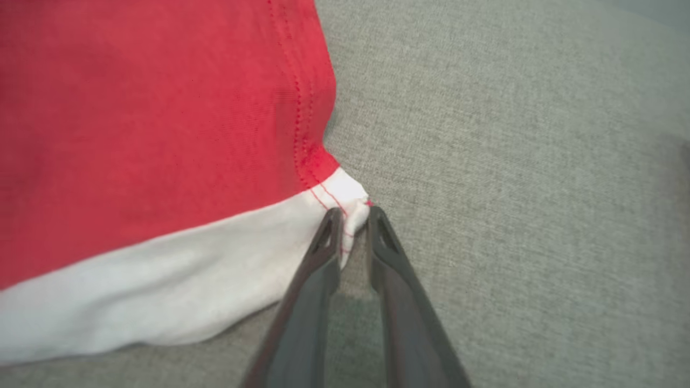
The difference in camera distance, the point at (537, 27) minus the point at (318, 265), is 83 millimetres.
The difference in camera distance, the point at (484, 93) minus the point at (129, 340), is 45 millimetres.
The difference in camera distance, the point at (389, 137) minus the point at (200, 230), is 21 millimetres.
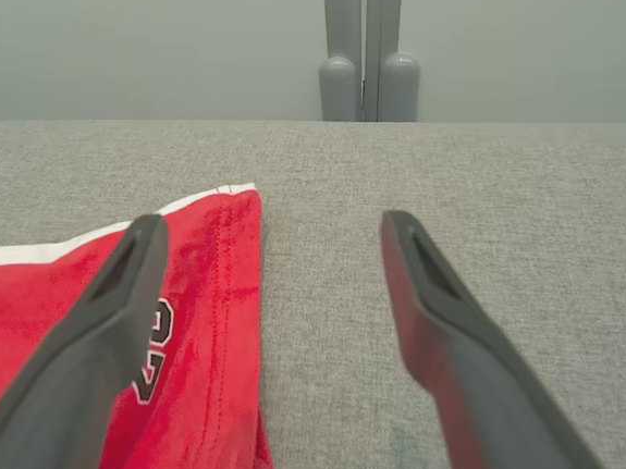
The difference in camera distance, the point at (3, 239) minus the point at (401, 435), is 67 millimetres.
The difference in camera distance, the point at (192, 179) minus the point at (199, 390), is 100 millimetres.
